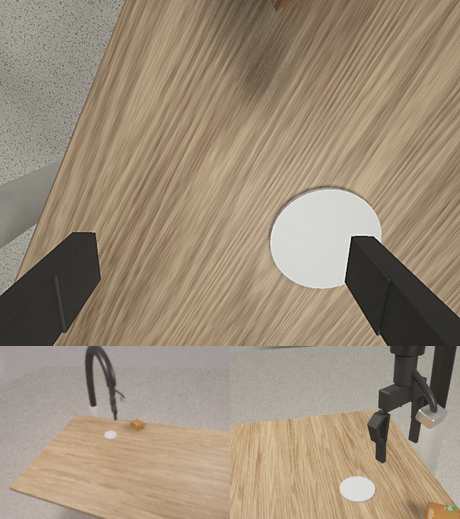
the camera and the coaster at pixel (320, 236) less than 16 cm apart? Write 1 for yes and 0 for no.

0

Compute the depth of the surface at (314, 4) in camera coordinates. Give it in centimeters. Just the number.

20.0

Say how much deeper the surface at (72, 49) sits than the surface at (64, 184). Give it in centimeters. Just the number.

71.6

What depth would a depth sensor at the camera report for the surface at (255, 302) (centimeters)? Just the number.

26.7

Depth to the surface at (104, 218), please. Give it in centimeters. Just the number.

24.7

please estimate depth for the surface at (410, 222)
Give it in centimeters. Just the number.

24.3

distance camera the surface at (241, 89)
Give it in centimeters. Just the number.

21.6

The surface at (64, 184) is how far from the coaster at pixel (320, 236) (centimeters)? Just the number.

21.1

